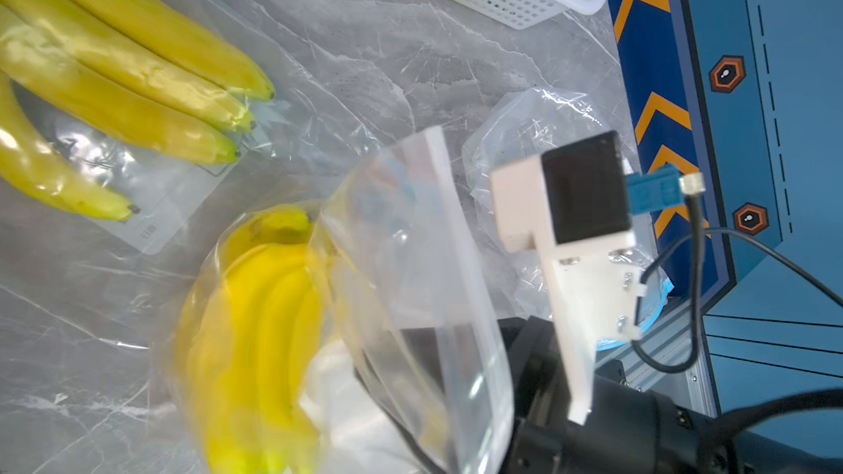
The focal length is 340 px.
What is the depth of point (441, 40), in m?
0.39
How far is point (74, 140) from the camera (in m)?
0.25
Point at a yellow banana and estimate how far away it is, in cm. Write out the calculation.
Pixel: (120, 117)
Opposite edges: (89, 124), (113, 82)
Apparent size = sqrt((113 - 89)^2 + (124 - 82)^2) = 48 px
Physical size ≈ 3.3 cm
Depth = focal length * physical size / apparent size = 340 * 3.3 / 48 = 23.4 cm
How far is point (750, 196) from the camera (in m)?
0.50
